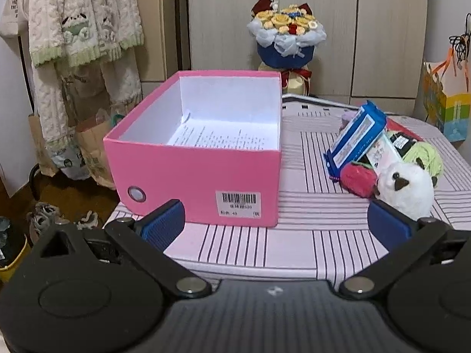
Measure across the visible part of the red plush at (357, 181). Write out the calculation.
Real span ~ 4.2 cm
Edge pixels: (353, 194), (363, 166)
Apparent span = sqrt((363 - 353)**2 + (194 - 166)**2) = 30 px
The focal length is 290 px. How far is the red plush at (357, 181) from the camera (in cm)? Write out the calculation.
Depth = focal length * real span / apparent span = 290 * 4.2 / 30 = 40.6 cm
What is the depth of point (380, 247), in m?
0.300
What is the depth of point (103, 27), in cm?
94.1
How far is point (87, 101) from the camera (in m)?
1.299
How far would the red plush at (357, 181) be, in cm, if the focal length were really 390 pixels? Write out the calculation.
Depth = focal length * real span / apparent span = 390 * 4.2 / 30 = 54.6 cm
